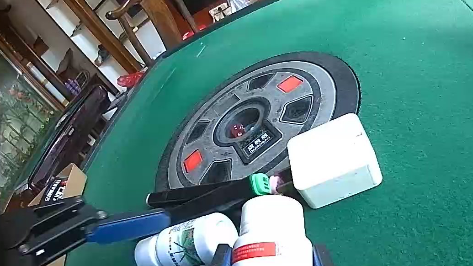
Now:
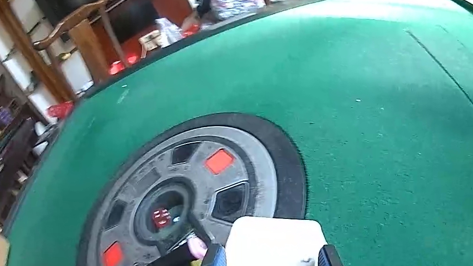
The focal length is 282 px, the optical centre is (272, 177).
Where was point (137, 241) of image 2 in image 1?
[216, 145]
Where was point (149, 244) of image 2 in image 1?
[227, 145]
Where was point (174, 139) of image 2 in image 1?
[251, 74]
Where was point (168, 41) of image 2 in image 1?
[238, 9]
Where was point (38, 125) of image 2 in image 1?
[108, 93]
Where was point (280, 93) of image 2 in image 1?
[341, 36]
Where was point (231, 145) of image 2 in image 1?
[300, 73]
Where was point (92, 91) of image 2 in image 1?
[168, 52]
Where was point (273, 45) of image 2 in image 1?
[335, 3]
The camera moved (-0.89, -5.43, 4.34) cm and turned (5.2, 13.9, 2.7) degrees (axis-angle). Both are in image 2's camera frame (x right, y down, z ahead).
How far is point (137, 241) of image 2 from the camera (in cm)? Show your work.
Match in image 1: (216, 145)
Lens distortion: too large to triangulate
Depth ≈ 20.6 cm
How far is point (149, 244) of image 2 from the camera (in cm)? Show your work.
Match in image 1: (227, 145)
Lens distortion: too large to triangulate
Depth ≈ 20.0 cm
